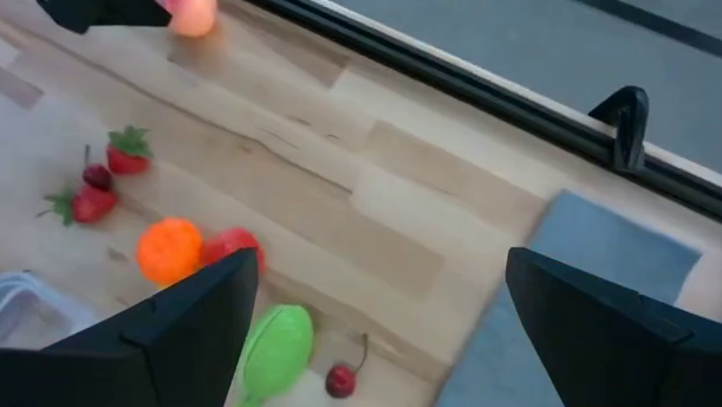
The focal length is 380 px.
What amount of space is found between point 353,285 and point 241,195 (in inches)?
5.02

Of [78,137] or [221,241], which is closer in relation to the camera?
[221,241]

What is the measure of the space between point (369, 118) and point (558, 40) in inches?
51.20

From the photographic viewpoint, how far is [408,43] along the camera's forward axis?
14.65 inches

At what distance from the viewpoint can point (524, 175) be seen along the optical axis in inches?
13.59

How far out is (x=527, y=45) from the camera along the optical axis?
4.408 feet

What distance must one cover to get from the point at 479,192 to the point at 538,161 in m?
0.063

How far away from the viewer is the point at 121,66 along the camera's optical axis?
1.249ft

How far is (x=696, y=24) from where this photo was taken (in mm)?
1358

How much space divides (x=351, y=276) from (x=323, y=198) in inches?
2.86

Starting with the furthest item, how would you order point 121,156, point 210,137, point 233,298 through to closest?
point 210,137
point 121,156
point 233,298

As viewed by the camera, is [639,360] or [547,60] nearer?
[639,360]

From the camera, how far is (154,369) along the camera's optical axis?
0.058 meters

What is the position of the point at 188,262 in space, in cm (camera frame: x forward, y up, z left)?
(29.7, -4.5, 13.3)

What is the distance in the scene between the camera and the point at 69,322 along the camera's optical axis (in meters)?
0.316

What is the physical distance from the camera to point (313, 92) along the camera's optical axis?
37.0 cm

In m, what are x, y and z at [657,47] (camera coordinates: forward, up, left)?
(1.338, 0.545, -1.040)

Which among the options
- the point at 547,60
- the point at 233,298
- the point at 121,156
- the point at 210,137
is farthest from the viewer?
the point at 547,60

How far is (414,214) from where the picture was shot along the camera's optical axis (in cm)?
33.7

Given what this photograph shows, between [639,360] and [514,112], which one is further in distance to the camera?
[514,112]

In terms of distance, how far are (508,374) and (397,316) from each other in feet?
0.309

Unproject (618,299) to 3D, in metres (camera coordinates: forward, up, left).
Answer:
(0.075, -0.019, -0.050)

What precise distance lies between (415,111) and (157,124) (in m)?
0.245
